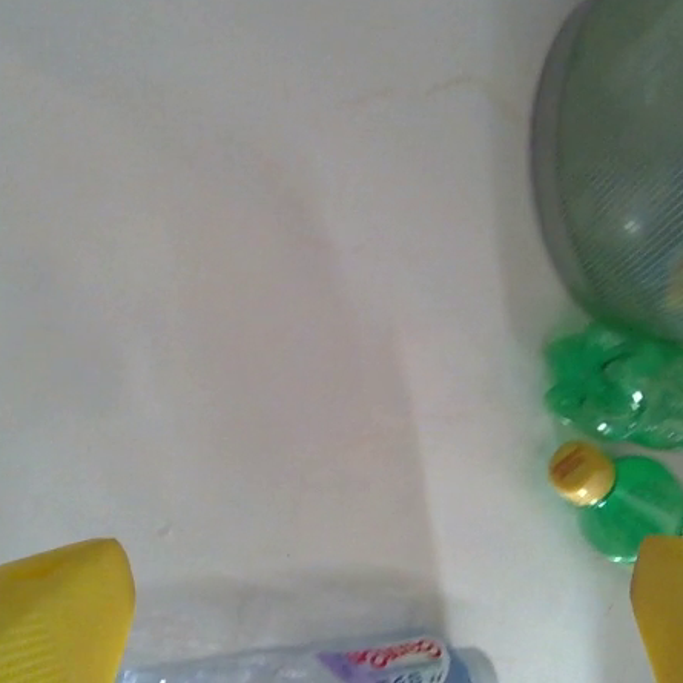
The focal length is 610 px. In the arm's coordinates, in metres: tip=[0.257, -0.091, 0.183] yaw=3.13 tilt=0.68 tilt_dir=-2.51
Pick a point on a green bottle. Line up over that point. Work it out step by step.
Green bottle: at (626, 387)
Spot straight below the gripper: (147, 415)
Offset right in the image ~ 0.214 m
Offset up in the image ~ -0.001 m
Image right, in the arm's axes = (cos(yaw), sin(yaw)) = (cos(3.13), sin(3.13)) = (-1.000, 0.012)
Image up, in the arm's axes = (-sin(yaw), cos(yaw)) = (-0.012, -1.000)
Move = offset right * image right + offset up * image up = 0.214 * (-1.000, 0.012) + (-0.001) * (-0.012, -1.000) = (-0.214, 0.004) m
Goal = tip + move = (0.257, -0.091) + (-0.214, 0.004) = (0.043, -0.087) m
Distance to move = sqrt((-0.214)**2 + 0.004**2) = 0.214 m
Already lined up (within 0.02 m)? 0.214 >= 0.02, so no
